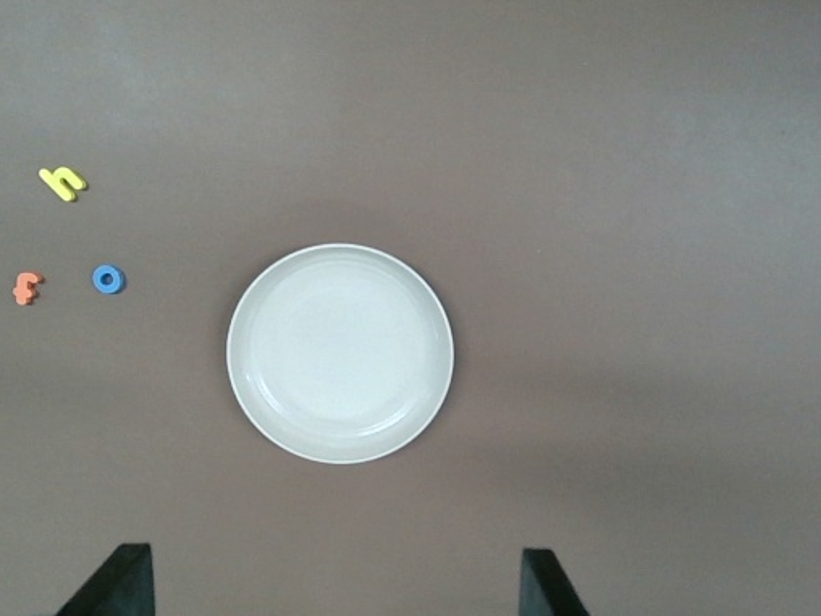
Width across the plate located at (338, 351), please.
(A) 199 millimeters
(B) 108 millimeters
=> A
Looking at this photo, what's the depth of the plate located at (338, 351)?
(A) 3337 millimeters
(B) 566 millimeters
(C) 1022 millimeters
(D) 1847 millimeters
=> B
